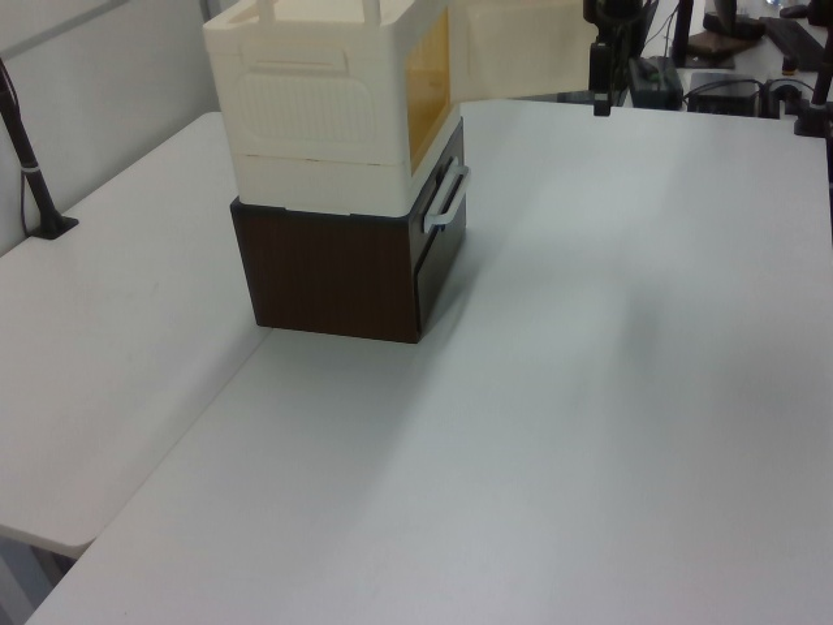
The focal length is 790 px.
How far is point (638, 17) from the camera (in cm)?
100.7
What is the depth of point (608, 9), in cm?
99.3
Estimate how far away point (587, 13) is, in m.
1.018
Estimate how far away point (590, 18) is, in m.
1.016
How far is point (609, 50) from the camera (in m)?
0.992
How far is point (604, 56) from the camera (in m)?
1.000
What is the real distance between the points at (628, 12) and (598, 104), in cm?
12.0
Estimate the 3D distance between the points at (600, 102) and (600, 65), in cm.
5.8
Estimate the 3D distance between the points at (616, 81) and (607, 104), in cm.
8.9
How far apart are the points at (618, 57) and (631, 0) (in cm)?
7.2
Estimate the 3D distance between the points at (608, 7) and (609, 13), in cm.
0.8
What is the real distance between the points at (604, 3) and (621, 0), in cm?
2.0
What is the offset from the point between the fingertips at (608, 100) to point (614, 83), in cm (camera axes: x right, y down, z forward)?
1.5, -3.0, 2.4
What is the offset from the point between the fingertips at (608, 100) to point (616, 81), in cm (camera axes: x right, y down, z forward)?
1.6, -3.3, 2.1
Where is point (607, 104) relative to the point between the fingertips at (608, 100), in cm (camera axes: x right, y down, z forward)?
-1.3, 1.8, -4.6
